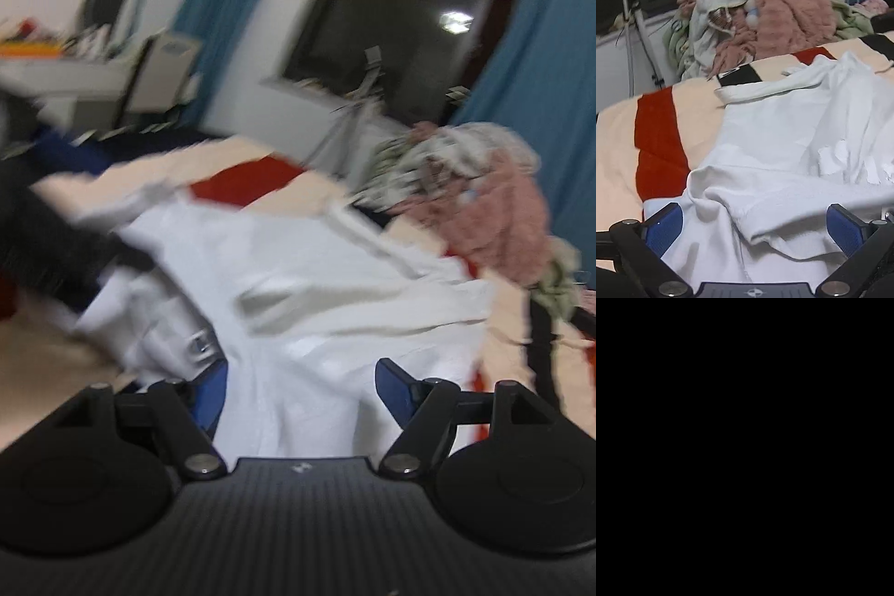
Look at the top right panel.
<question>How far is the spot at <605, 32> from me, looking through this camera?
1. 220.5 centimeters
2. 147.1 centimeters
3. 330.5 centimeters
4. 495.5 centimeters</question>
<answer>2</answer>
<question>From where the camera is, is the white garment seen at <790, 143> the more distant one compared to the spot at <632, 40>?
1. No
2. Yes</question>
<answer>1</answer>
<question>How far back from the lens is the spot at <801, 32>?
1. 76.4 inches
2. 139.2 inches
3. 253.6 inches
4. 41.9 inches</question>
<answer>4</answer>
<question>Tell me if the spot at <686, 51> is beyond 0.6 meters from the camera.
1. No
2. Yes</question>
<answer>2</answer>
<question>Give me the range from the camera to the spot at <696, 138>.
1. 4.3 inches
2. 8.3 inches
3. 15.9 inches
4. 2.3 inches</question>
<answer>3</answer>
